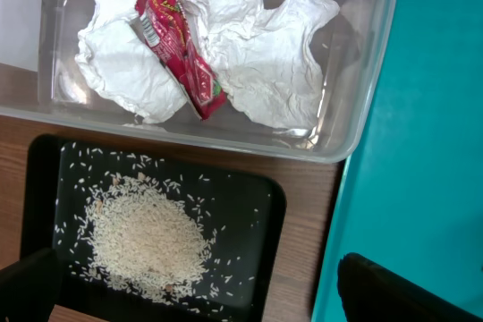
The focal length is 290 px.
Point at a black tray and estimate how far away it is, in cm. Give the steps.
Pixel: (242, 192)
Edges: (24, 217), (273, 265)
Size in pixels = sqrt((273 - 24)**2 + (265 - 217)**2) = 254 px
Actual size ~ 27.6 cm
Depth = focal length * actual size / size in pixels = 290 * 27.6 / 254 = 31.5 cm
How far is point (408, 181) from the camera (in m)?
0.268
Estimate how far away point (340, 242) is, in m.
0.286
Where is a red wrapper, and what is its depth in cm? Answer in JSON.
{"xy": [163, 21], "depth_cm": 26.8}
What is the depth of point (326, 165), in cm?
28.4
